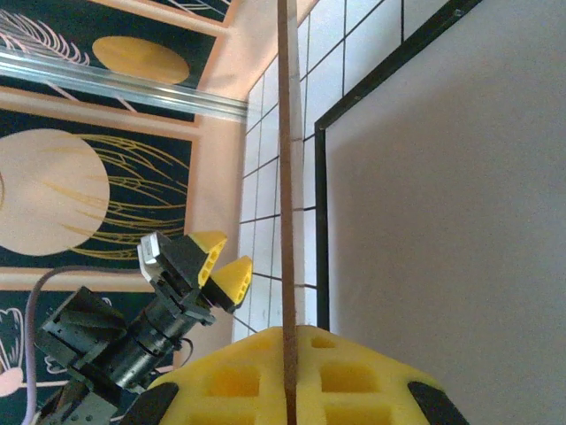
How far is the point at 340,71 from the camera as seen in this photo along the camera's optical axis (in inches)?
16.47

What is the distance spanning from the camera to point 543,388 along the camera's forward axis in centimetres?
18.7

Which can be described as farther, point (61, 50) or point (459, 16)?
point (61, 50)

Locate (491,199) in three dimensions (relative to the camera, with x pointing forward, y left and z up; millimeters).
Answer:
(224, -135, 11)

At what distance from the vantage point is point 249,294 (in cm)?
66.5

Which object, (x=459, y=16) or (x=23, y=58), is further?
(x=23, y=58)

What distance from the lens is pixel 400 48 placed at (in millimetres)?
311

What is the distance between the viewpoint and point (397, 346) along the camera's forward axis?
290 millimetres

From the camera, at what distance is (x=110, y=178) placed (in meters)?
0.75

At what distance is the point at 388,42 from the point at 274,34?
0.30m

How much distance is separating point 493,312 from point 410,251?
0.08 meters

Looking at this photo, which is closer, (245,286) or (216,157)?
(245,286)

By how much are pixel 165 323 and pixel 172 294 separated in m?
0.04

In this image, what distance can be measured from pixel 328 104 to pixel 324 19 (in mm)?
132

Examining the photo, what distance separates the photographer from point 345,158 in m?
0.39

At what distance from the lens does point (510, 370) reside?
0.20 metres

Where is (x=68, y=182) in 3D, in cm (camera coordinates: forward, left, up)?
(71.5, 44.2, 6.9)
